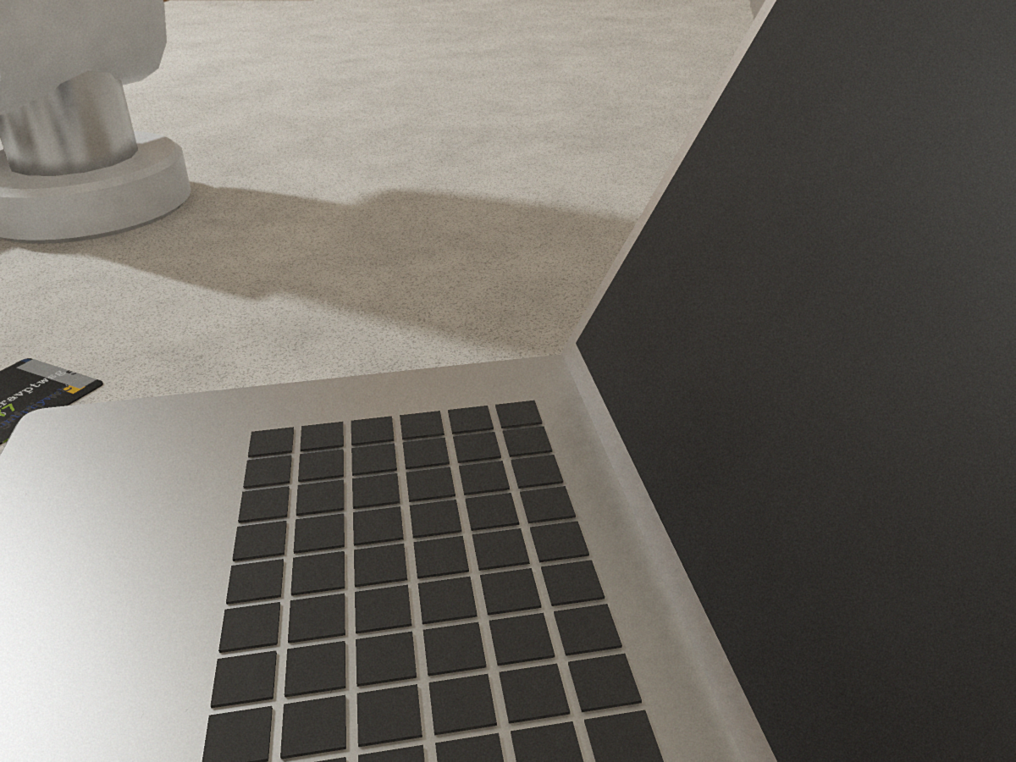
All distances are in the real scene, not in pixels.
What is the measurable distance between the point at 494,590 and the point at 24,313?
33.6cm

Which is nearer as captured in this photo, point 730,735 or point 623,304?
point 730,735

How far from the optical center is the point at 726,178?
31.3 centimetres

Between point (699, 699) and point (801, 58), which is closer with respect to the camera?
point (699, 699)

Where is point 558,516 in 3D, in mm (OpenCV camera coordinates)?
(17, 45, 295)

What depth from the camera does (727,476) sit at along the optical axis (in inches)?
10.14

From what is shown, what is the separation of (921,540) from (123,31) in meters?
0.538

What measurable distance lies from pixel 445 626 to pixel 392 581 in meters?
0.025

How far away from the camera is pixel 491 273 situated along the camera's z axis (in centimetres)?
49.6

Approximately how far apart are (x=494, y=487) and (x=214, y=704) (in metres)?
0.115

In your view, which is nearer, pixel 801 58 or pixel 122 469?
pixel 801 58

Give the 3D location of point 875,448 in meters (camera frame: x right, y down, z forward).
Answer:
(0.087, 0.016, 0.211)

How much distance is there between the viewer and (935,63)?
235 millimetres

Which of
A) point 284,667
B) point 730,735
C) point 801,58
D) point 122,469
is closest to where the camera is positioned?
point 730,735

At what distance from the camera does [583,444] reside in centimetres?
33.2

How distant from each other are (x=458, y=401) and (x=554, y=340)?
0.084 metres

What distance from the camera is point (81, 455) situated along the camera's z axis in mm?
335

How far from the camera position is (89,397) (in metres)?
0.394

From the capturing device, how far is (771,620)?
0.223 m

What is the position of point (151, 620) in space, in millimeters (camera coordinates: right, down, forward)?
(-105, 70, 262)

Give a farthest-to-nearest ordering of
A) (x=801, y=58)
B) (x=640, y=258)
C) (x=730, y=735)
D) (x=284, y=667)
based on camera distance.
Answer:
(x=640, y=258), (x=801, y=58), (x=284, y=667), (x=730, y=735)

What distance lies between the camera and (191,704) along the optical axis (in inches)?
9.26

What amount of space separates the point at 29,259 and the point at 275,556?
35.1 centimetres
